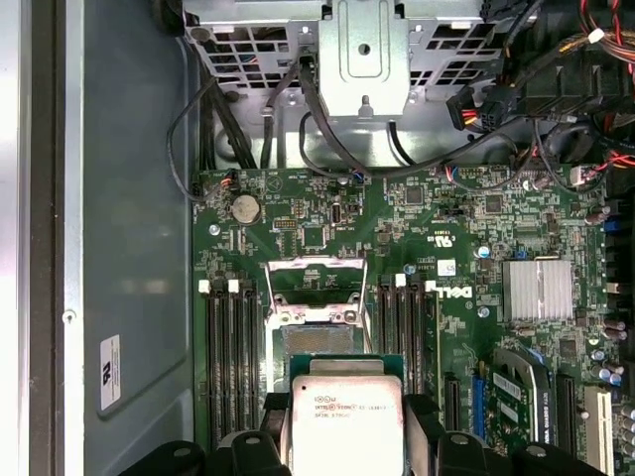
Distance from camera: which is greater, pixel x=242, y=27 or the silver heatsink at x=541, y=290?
The silver heatsink at x=541, y=290
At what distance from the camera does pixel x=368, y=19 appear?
~20.9 cm
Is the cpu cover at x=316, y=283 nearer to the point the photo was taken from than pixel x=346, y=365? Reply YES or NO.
NO
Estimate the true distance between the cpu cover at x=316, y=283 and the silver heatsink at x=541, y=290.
~15.9 cm
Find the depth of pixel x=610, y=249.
~28.1 cm
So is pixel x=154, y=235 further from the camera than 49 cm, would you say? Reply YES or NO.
NO
